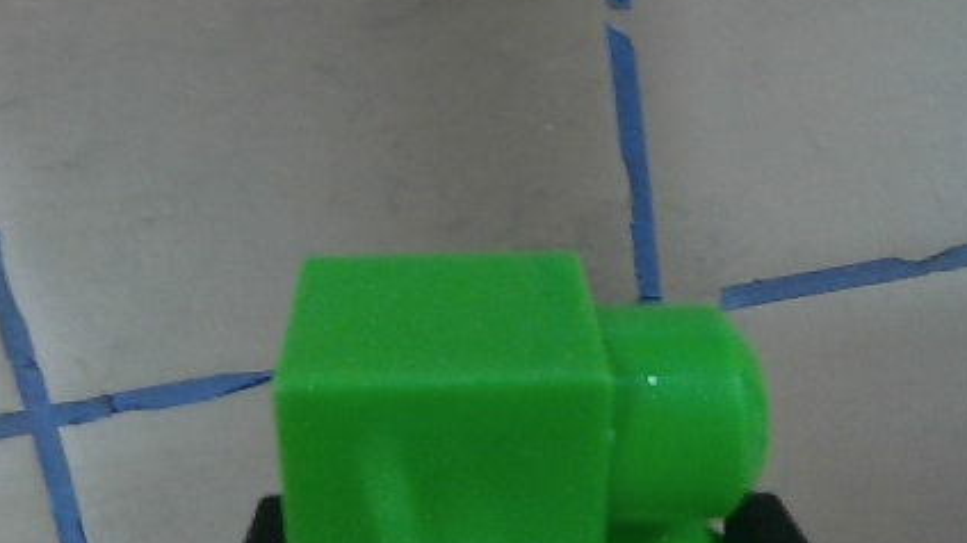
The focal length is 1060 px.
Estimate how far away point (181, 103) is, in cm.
37.6
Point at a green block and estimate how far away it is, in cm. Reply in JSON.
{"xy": [512, 464], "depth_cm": 11.8}
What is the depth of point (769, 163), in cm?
40.6
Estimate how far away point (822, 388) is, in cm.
43.4
